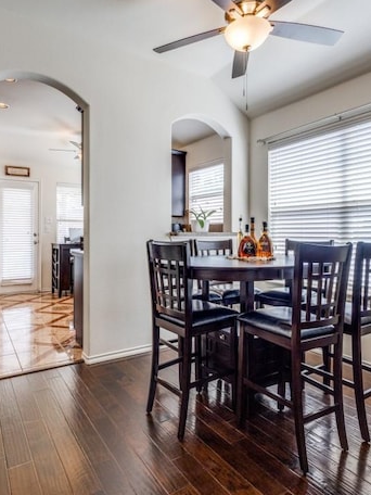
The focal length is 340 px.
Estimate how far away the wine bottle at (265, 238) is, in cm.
249.2
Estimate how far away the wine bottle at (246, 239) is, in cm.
245.9
